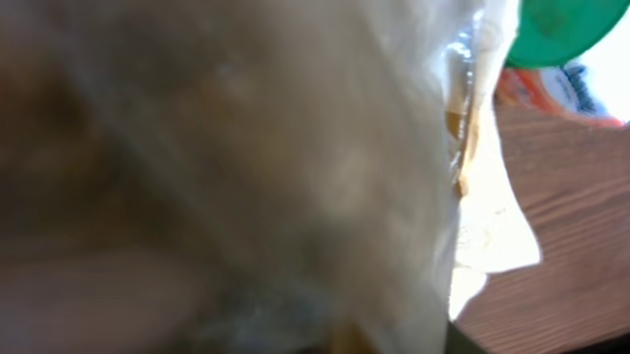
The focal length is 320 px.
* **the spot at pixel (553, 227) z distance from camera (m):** 0.26
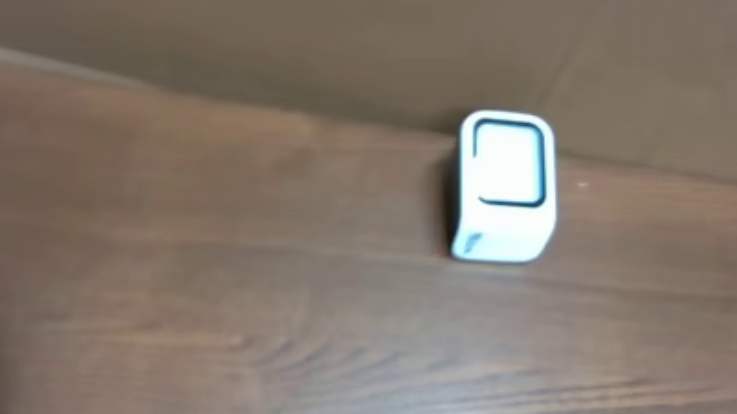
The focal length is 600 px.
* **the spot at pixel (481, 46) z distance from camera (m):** 0.57
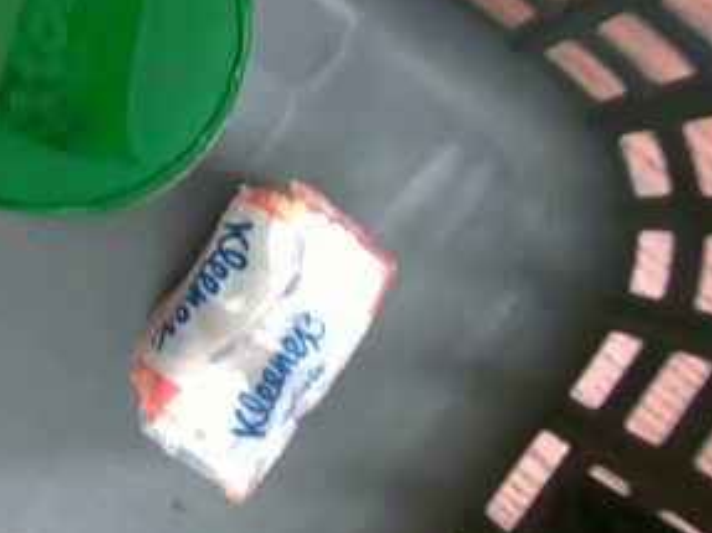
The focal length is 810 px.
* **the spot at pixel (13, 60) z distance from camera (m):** 0.12
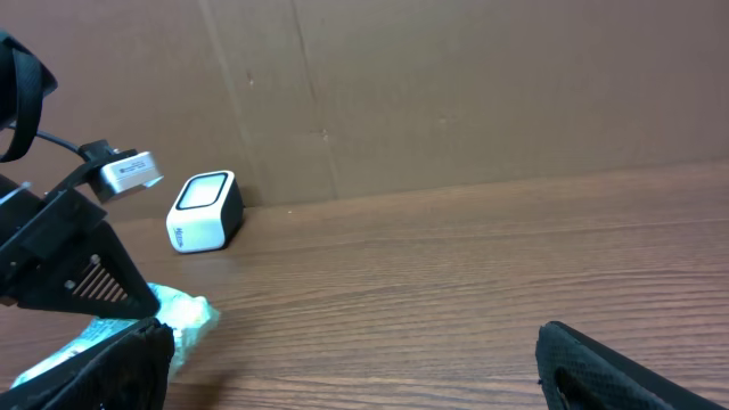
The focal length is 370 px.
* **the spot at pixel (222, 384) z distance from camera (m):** 0.33
